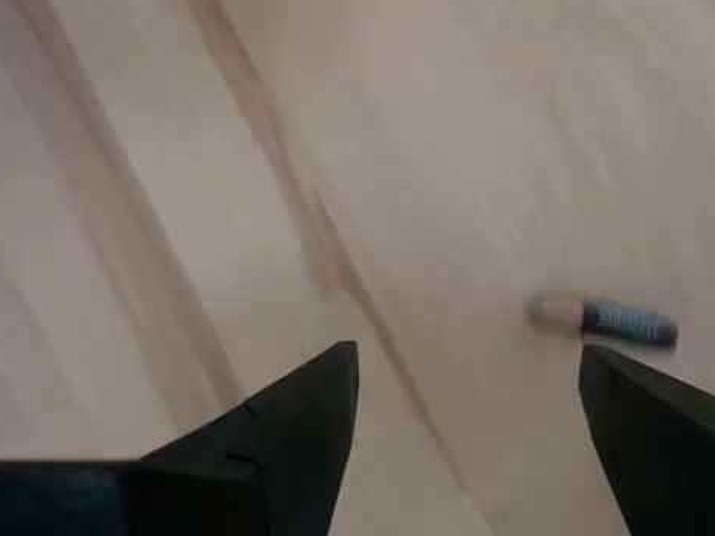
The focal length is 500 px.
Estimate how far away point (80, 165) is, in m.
0.15
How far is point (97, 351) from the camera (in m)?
0.15
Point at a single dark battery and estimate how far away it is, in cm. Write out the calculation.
Pixel: (607, 319)
Opposite edges: (529, 306), (677, 333)
Size in the image = √((677 − 529)² + (333 − 306)²) = 150 px
Actual size ≈ 4.6 cm
Distance from the camera = focal length × actual size ÷ size in the image = 500 × 4.6 ÷ 150 = 15.3 cm
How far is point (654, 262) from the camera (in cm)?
15.5
